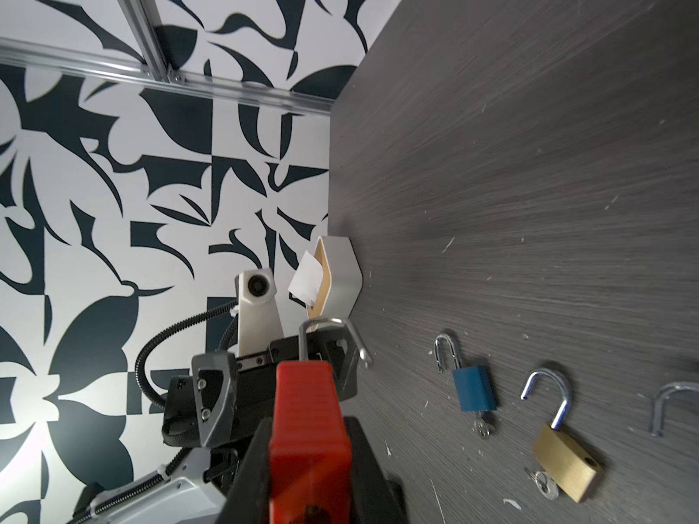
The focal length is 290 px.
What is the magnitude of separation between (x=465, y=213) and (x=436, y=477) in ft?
0.882

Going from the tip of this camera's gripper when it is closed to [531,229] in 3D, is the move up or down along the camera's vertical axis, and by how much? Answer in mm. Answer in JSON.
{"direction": "up", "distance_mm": 75}

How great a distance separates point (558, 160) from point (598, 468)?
0.616 ft

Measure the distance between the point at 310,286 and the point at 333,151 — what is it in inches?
12.44

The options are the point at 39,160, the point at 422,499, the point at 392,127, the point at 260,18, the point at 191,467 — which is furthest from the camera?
the point at 39,160

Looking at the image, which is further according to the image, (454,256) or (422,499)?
(422,499)

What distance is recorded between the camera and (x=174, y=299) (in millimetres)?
655

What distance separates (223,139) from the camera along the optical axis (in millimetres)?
700

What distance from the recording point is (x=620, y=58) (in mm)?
203

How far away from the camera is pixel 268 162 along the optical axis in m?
0.743

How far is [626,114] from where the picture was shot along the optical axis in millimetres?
199

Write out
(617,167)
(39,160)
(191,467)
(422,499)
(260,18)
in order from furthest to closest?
(39,160) → (260,18) → (422,499) → (191,467) → (617,167)

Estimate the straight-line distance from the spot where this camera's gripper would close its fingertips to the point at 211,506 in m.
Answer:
0.347

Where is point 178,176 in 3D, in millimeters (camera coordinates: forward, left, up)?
(659, 415, 194)

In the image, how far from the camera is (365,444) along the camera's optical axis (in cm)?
7.9

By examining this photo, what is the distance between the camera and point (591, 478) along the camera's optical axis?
19.8 cm

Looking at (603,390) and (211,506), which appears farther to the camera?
(211,506)

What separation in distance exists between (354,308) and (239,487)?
500 millimetres

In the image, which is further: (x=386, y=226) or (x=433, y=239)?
(x=386, y=226)

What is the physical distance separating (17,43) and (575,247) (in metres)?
0.966

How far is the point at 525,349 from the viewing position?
9.84 inches

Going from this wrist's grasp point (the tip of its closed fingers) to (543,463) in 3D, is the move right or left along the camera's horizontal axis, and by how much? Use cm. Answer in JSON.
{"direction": "right", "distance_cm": 14.7}

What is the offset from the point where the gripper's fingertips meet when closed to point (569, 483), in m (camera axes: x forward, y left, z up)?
(0.115, -0.153, -0.081)

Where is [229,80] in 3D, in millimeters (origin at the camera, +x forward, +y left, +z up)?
(679, 292, 412)

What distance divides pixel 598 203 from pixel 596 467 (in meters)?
0.152

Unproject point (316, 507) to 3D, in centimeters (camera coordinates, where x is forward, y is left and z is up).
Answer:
(6.9, 0.8, -5.5)

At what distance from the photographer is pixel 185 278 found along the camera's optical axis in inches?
26.18
